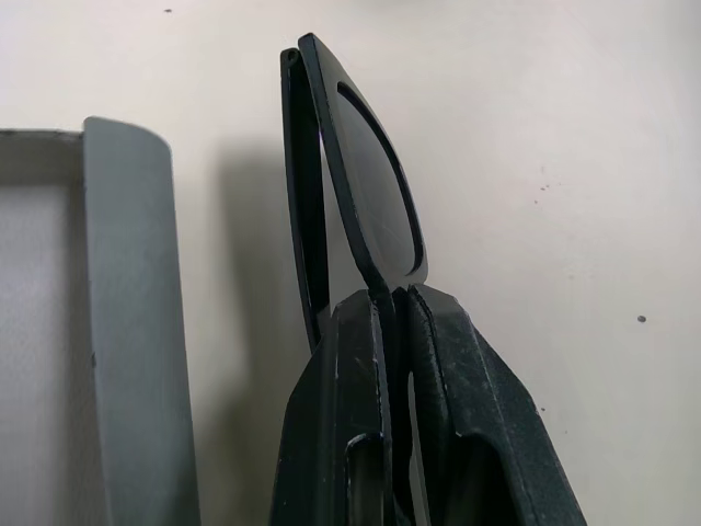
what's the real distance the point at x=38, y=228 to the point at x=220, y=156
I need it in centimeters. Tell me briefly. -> About 5 cm.
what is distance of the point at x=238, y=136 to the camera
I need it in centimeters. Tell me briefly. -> It's about 14 cm away.
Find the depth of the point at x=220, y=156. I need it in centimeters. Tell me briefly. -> I'd estimate 14 cm.
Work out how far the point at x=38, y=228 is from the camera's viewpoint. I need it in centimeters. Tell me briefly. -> Approximately 12 cm.
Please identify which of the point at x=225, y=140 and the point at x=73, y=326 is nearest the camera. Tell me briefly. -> The point at x=73, y=326 is the nearer one.
